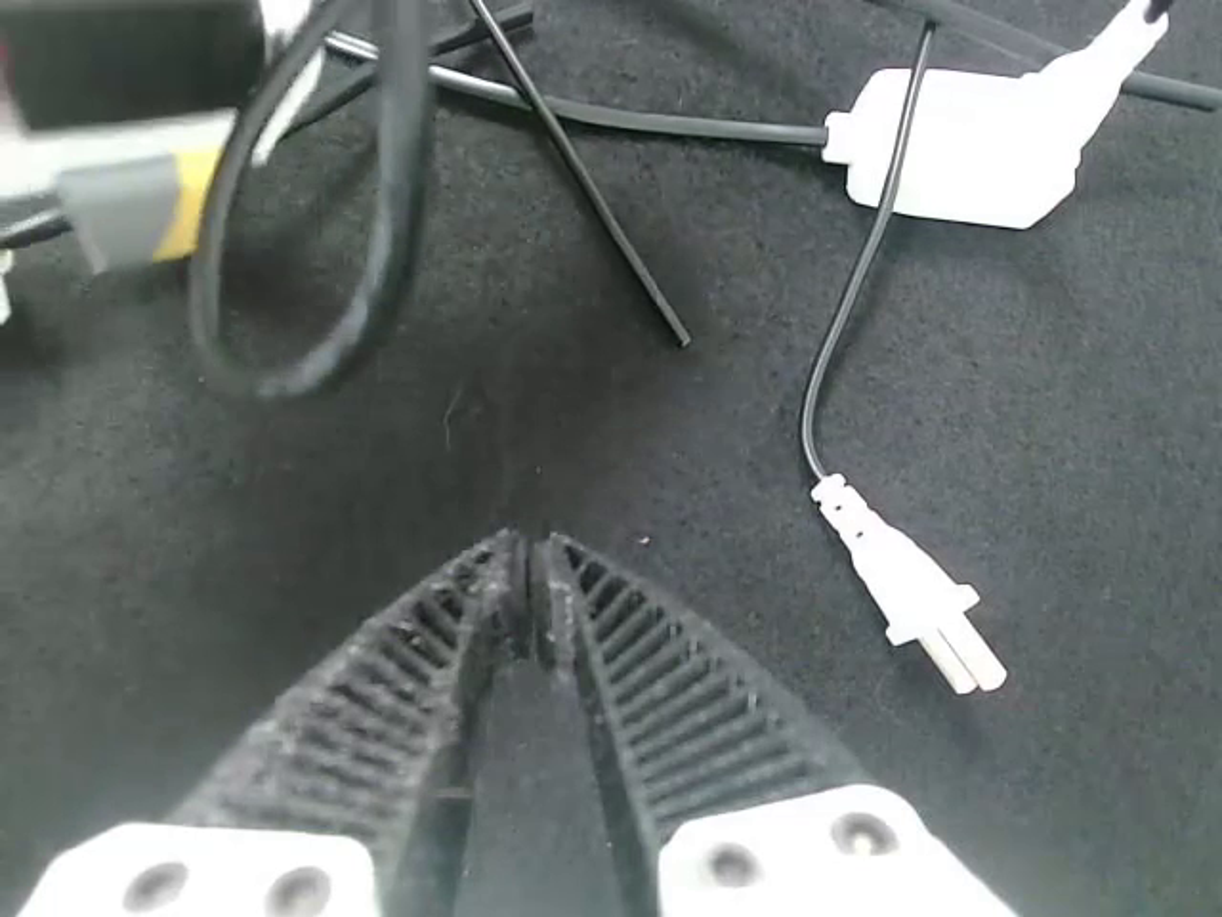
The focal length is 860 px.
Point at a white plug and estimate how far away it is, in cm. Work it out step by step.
Location: (923, 602)
Opposite edges: (884, 615), (932, 558)
Apparent size = sqrt((932 - 884)**2 + (615 - 558)**2) = 75 px
Real size ~ 1.7 cm
Distance from the camera = focal length * real size / apparent size = 860 * 1.7 / 75 = 19.5 cm
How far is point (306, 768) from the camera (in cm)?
9.0
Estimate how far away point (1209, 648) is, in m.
0.20
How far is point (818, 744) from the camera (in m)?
0.09
